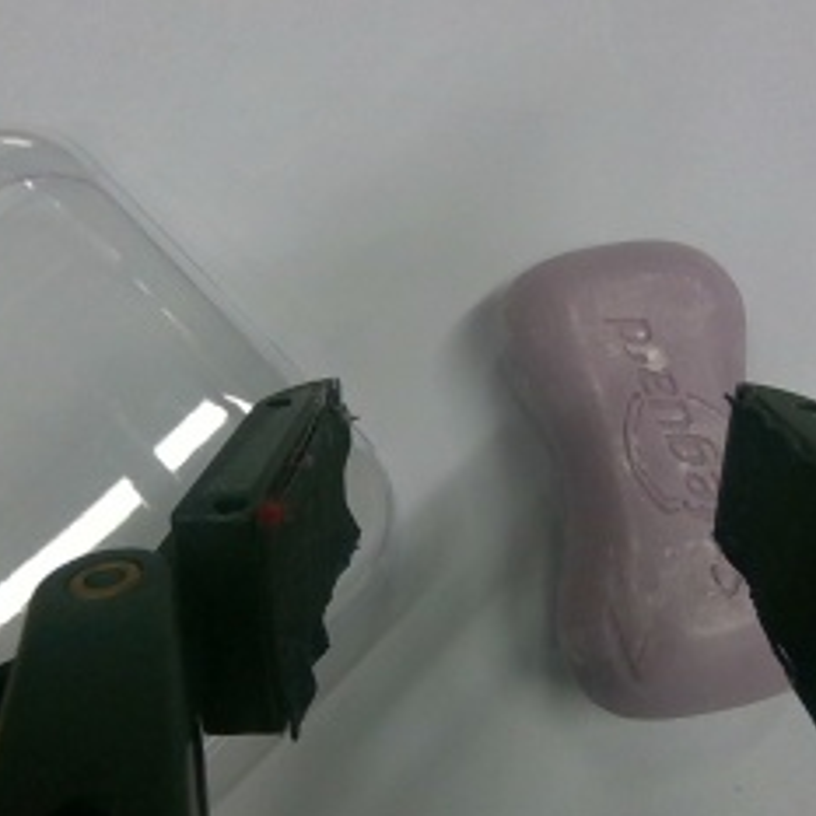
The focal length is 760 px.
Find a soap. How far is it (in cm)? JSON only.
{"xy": [621, 313], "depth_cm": 14.5}
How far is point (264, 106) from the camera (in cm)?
18.9
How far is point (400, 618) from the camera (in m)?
0.159
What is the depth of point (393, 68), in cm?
19.4
